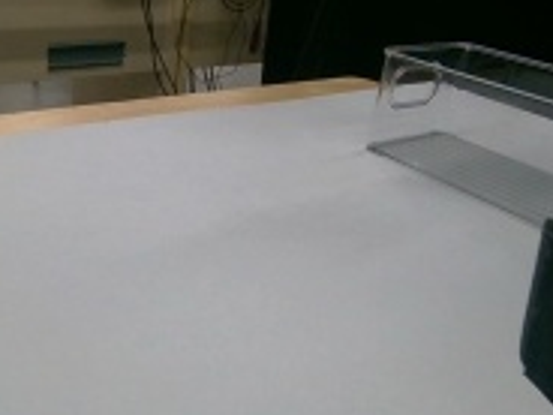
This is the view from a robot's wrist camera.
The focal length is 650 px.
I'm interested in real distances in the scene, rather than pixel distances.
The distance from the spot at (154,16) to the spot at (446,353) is 1.450 m.
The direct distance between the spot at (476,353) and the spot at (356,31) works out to 1.178 m.
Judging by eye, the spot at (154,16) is 1.584 m from the camera.
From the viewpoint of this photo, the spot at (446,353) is 0.287 m away.
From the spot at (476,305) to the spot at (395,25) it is 1.070 m.
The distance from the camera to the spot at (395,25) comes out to 1.313 m.
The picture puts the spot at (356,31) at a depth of 1.390 m.
